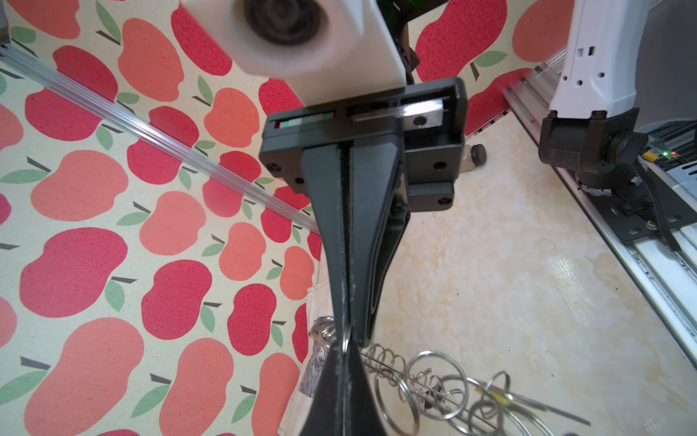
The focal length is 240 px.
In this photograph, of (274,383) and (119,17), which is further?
(274,383)

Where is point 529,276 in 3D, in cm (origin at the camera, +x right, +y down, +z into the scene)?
(30.4, 9.5, 39.7)

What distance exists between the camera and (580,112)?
0.288 meters

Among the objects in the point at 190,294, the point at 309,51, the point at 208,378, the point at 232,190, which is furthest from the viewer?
the point at 232,190

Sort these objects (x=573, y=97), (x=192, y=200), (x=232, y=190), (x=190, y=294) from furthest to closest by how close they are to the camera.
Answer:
(x=232, y=190), (x=192, y=200), (x=190, y=294), (x=573, y=97)

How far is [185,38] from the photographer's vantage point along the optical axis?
547 millimetres

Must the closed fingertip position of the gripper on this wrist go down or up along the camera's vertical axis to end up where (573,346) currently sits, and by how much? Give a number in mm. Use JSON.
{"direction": "down", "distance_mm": 116}

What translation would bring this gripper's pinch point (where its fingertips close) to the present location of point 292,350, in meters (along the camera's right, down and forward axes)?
(-0.153, 0.341, 0.655)

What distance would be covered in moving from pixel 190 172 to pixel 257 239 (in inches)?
11.29

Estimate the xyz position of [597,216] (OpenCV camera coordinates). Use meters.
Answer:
(0.375, 0.004, 0.359)

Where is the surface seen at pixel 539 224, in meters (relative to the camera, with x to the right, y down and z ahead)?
(0.336, 0.017, 0.417)

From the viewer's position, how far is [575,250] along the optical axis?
366 millimetres

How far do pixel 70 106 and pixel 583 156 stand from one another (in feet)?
3.527

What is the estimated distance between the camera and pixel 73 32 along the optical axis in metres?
0.553

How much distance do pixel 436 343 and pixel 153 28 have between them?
0.856m

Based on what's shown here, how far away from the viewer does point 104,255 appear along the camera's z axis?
0.569 metres

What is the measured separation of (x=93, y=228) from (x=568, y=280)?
0.947 meters

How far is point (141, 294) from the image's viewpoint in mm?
580

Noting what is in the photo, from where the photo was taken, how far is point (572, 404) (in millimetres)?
306

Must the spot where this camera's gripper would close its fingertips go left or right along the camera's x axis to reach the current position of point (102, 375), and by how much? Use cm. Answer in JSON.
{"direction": "left", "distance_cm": 47.7}

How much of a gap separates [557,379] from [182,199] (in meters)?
0.899

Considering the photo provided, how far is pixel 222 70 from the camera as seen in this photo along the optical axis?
1.947 feet

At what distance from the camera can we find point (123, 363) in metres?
0.511

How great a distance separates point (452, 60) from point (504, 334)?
0.531 metres

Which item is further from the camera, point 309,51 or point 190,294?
point 190,294

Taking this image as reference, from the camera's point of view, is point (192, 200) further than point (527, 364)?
Yes

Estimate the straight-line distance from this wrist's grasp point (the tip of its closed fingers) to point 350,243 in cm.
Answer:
4.0
